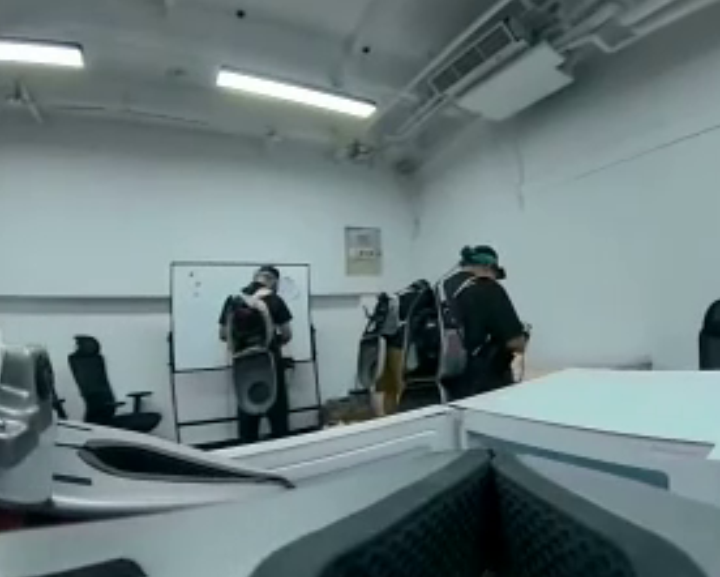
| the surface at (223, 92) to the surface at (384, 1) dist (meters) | 1.82 |
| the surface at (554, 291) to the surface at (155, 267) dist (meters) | 3.59 |
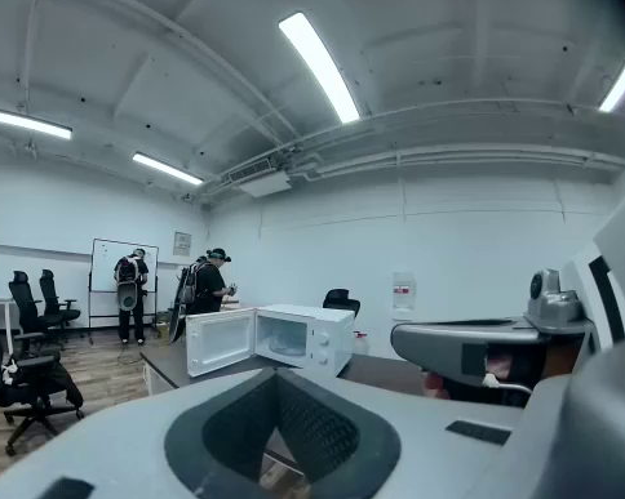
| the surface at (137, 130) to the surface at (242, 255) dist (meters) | 3.10 |
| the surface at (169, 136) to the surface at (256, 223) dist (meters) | 2.36 |
